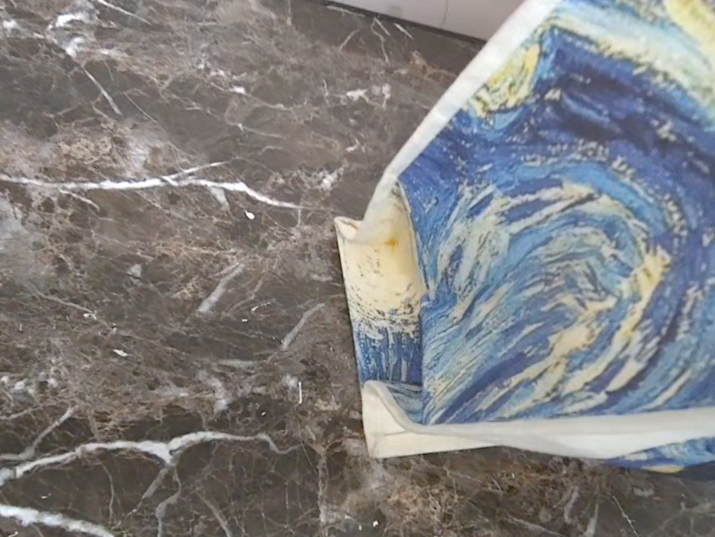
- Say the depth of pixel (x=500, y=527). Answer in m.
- I'd say 0.296 m.
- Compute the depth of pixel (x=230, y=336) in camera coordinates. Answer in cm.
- Estimated at 29.7 cm.
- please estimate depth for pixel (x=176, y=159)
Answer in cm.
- About 34.6 cm.
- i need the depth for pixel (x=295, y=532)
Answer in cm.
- The depth is 25.5 cm.
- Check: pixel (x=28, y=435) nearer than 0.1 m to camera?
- no
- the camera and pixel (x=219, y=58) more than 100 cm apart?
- no
